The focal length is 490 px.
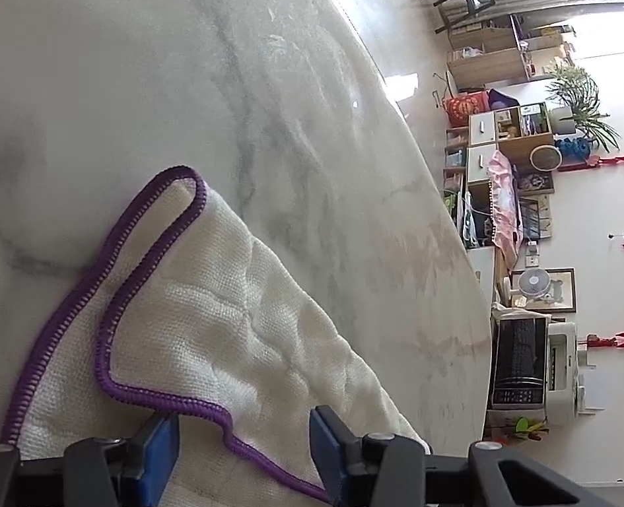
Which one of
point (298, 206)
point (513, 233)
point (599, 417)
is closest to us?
point (298, 206)

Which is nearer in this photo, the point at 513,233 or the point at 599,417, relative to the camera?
the point at 599,417

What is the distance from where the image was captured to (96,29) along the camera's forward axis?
15.7 cm

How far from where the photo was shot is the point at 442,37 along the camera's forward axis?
4227 mm

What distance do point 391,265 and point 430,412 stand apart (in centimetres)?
14.5

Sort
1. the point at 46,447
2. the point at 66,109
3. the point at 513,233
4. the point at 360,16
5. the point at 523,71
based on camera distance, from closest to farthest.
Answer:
1. the point at 46,447
2. the point at 66,109
3. the point at 360,16
4. the point at 513,233
5. the point at 523,71

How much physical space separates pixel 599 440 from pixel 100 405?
2.446m

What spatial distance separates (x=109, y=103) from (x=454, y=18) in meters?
4.789

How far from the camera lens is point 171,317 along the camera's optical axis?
16.3 cm

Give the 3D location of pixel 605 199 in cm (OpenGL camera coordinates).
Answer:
(194.7, 39.1, -280.3)

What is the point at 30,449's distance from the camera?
118 mm

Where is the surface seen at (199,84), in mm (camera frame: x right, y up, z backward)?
(-48, 75, -203)

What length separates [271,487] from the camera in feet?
0.664

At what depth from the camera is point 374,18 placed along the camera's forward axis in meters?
2.725

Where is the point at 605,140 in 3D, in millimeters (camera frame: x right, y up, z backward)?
(2172, 858, -3066)

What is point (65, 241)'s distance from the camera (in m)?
0.140

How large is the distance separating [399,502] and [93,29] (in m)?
0.178

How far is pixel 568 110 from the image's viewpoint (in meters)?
3.113

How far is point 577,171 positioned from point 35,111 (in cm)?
359.5

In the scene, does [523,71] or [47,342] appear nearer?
[47,342]

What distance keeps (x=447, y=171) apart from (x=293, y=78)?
323.8 cm

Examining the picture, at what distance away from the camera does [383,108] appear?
385mm

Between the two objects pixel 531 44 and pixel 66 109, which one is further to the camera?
pixel 531 44
